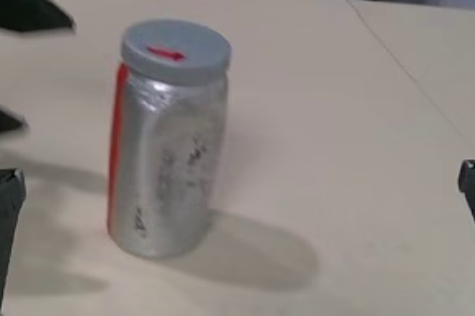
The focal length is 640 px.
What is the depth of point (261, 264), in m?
0.331
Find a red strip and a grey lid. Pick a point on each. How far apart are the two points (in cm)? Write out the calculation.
Red strip: at (121, 72), depth: about 28.4 cm
Grey lid: at (168, 49), depth: about 28.2 cm
Offset in the image plane: about 2.3 cm
Depth offset = 28.4 - 28.2 = 0.2 cm
Straight-line distance = sqrt(offset in the image plane^2 + depth offset^2) = sqrt(2.3^2 + 0.2^2) = 2.3 cm
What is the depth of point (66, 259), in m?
0.317
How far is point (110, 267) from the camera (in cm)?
31.7
